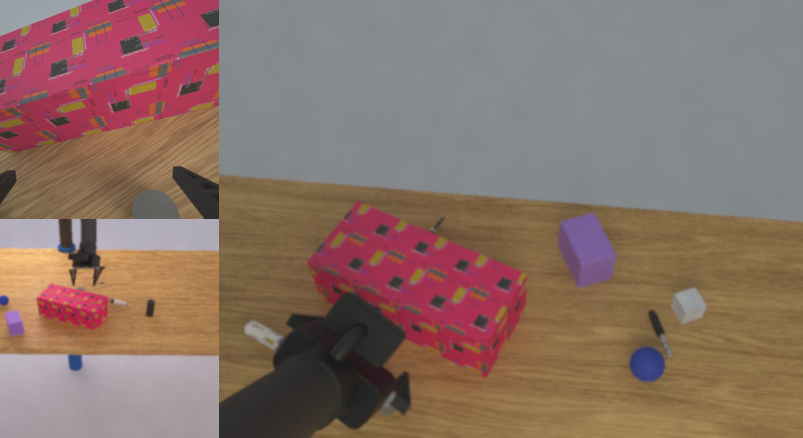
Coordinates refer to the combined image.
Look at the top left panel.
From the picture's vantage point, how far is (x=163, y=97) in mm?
133

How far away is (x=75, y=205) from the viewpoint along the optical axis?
145mm

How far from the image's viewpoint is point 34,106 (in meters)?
0.113

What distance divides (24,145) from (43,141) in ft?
0.077

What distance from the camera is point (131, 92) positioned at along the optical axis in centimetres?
11.9

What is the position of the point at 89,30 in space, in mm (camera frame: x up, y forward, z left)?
(67, 132, 17)

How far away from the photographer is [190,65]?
105mm

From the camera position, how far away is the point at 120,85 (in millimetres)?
110

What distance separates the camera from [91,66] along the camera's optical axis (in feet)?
0.362

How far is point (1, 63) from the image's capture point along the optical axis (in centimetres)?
13.7

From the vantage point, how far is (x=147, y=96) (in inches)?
5.04

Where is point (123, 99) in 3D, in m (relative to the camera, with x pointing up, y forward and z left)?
(0.008, 0.125, -0.010)

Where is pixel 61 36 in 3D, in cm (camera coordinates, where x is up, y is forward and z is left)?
(6.4, 13.6, 4.2)

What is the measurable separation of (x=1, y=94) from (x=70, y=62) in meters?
0.059
